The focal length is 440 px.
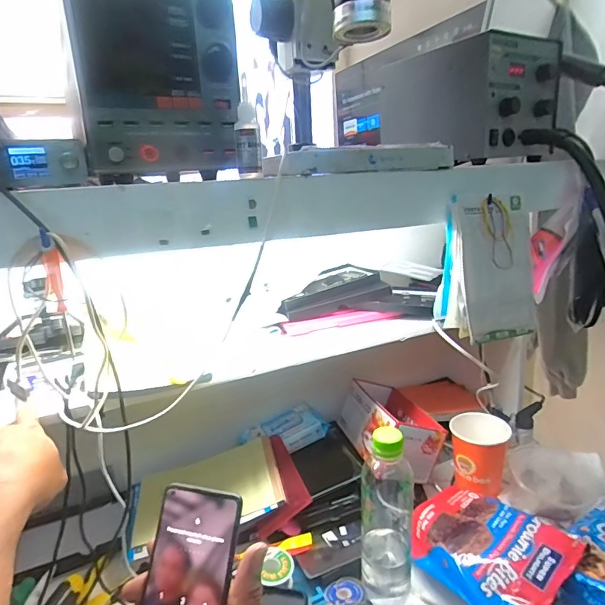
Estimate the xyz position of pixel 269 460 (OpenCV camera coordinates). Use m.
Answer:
(-0.052, 0.247, 0.690)

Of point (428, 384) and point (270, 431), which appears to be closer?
point (270, 431)

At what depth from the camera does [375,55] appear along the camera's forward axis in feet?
7.61

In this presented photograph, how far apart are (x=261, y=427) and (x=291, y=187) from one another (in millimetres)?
487

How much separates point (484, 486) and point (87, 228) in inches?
24.89

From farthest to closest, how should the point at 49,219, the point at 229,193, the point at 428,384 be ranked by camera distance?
the point at 428,384 > the point at 229,193 > the point at 49,219

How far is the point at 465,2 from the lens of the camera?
181.5cm

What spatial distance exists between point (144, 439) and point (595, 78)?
888 millimetres

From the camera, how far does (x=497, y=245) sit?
0.51 metres

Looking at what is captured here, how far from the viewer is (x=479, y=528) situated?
562 millimetres

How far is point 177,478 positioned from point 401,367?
0.53m

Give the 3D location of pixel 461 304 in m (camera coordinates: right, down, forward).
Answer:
(0.183, 0.002, 0.508)

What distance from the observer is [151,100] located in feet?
1.29

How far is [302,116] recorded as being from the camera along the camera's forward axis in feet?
2.12

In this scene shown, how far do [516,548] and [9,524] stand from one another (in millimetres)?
524

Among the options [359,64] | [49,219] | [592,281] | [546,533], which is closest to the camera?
[49,219]

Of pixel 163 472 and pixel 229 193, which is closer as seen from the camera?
pixel 229 193

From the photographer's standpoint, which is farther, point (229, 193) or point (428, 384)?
point (428, 384)

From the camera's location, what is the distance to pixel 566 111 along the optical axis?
1.22m

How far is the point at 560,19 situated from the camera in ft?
4.05

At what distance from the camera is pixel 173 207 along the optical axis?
1.253 ft

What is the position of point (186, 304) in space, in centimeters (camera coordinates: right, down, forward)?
(-16.8, 0.3, 63.8)

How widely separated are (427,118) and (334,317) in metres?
0.34
